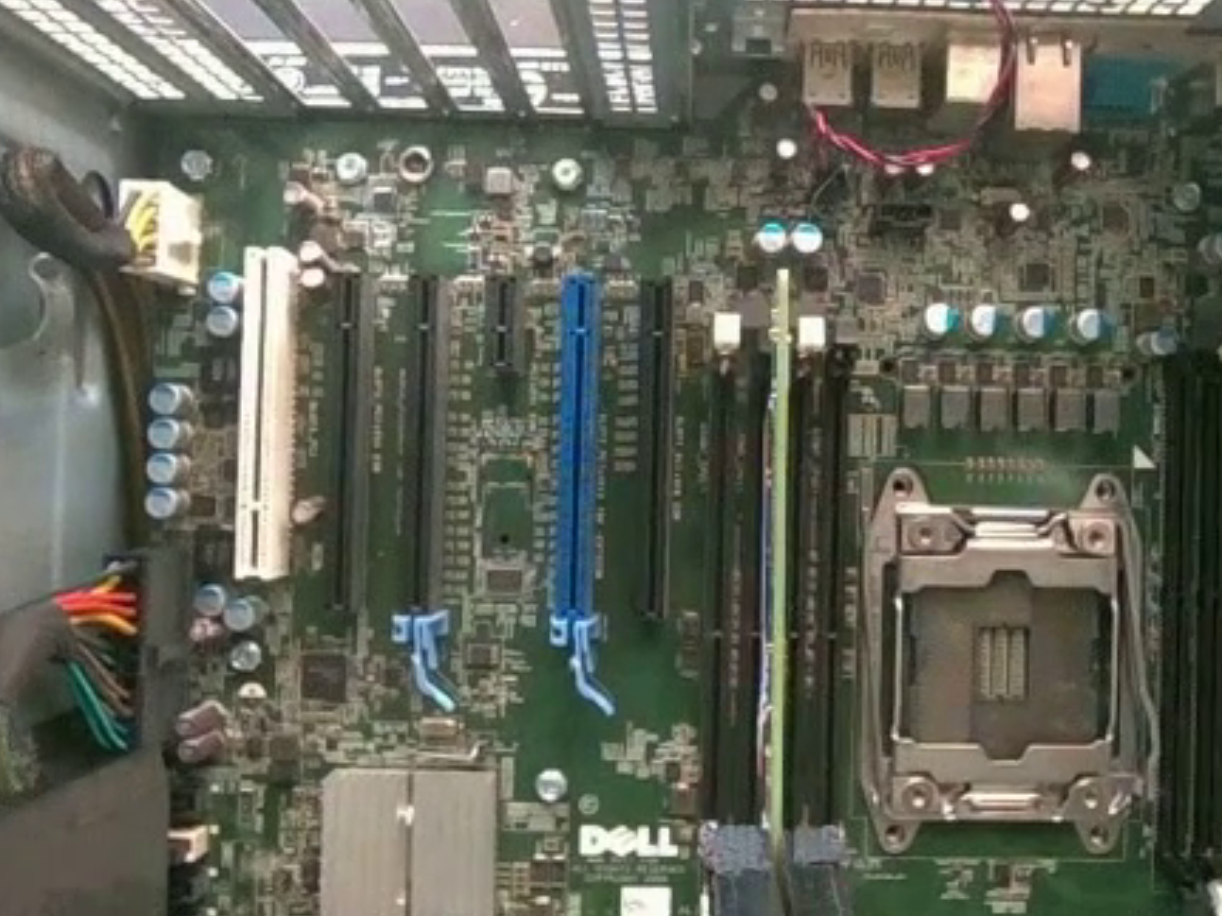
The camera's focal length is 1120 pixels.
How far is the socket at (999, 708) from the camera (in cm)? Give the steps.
True size: about 8.4 cm
Endpoints: (999, 506), (999, 820)
Apparent size = 820 - 506 = 314 px
Distance = focal length * true size / apparent size = 1120 * 8.4 / 314 = 30.0 cm
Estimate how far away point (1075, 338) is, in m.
0.30
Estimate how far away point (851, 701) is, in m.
0.30
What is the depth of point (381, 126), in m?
0.30
